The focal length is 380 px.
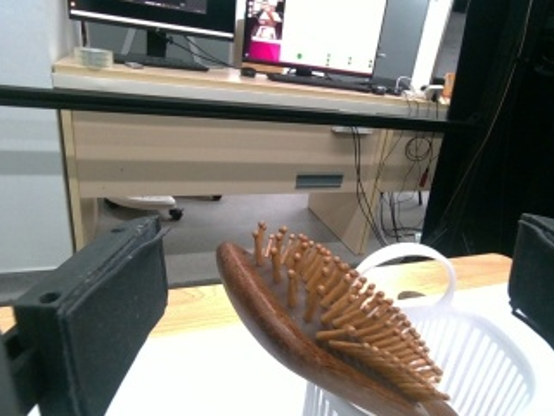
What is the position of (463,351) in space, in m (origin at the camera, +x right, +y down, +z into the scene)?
(0.136, 0.105, 0.266)

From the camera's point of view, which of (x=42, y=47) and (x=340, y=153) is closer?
(x=42, y=47)

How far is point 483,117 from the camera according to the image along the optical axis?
1265mm

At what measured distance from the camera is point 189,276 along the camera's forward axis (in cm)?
147.1

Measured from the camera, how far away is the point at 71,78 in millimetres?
1090

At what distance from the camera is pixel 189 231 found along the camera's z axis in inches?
70.49

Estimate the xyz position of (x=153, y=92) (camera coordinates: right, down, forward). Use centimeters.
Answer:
(-38.0, -35.5, 117.6)

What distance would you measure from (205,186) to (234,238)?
0.431 m

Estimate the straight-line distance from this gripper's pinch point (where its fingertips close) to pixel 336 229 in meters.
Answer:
1.807

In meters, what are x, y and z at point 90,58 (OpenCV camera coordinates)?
(-0.542, -0.438, 1.121)

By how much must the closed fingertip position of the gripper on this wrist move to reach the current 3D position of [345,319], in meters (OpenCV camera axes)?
(0.009, 0.033, 0.024)

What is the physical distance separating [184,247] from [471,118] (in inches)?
49.15

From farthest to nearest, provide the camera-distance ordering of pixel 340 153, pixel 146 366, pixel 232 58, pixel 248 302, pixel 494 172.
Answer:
pixel 232 58, pixel 340 153, pixel 494 172, pixel 146 366, pixel 248 302

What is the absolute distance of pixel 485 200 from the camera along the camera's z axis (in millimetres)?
1362

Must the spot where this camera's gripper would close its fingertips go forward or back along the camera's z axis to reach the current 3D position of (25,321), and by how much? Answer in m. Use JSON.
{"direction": "back", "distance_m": 0.054}

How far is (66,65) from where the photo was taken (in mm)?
1105

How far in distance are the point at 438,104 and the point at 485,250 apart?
24.62 inches

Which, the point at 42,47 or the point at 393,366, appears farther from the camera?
the point at 42,47

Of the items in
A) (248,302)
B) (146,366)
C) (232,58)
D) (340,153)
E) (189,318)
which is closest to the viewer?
(248,302)

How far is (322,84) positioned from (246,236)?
30.50 inches

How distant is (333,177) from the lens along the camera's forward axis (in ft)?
5.144

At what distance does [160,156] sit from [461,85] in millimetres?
1063

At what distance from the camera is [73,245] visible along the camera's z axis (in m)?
1.316

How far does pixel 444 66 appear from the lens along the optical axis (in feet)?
15.279

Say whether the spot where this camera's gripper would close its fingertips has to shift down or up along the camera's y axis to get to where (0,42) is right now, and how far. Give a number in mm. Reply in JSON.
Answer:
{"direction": "up", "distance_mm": 450}

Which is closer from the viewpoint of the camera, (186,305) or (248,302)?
(248,302)

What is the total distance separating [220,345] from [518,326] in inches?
12.79
